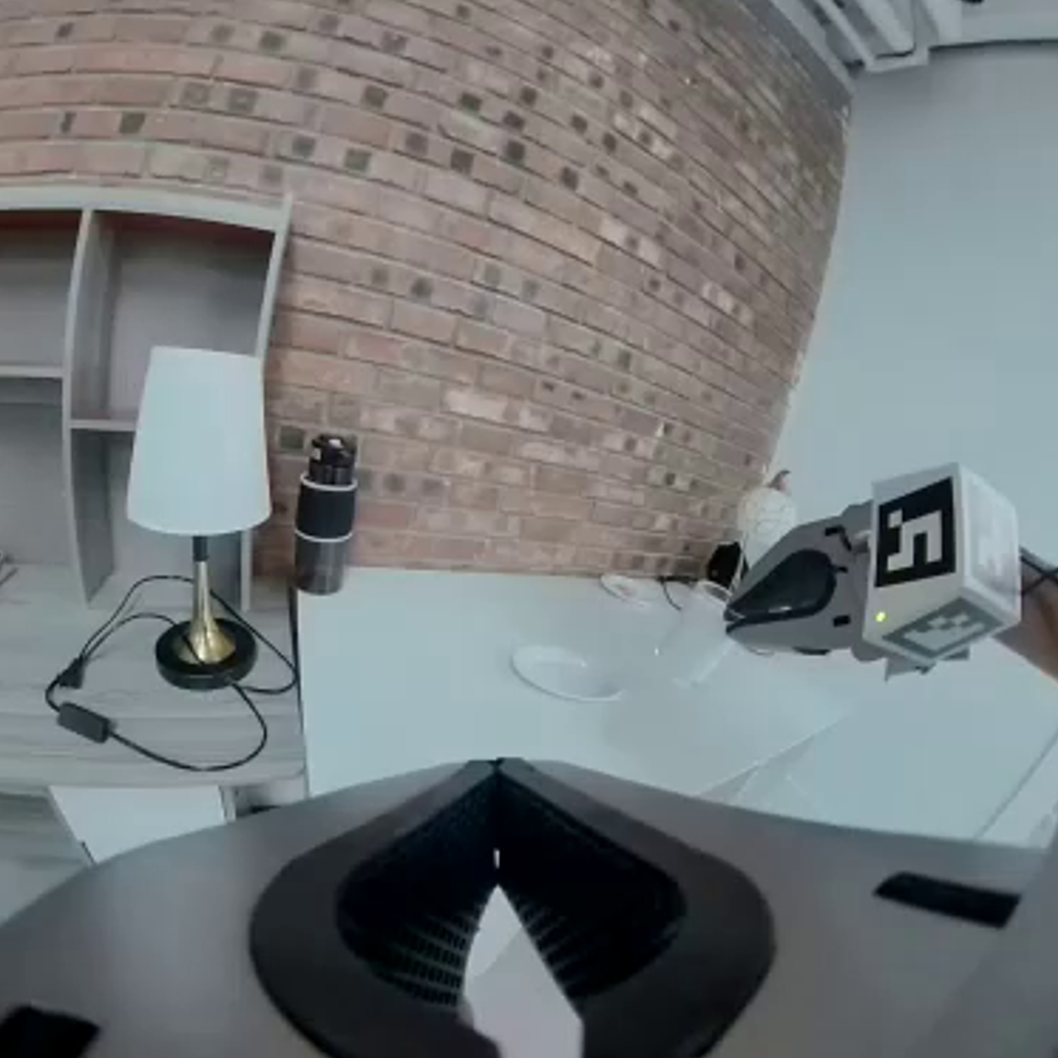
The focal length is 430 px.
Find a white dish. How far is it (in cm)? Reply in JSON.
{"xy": [548, 667], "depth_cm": 65.2}
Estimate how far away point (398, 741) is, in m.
0.445
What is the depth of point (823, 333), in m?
1.039
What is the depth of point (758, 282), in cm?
91.0
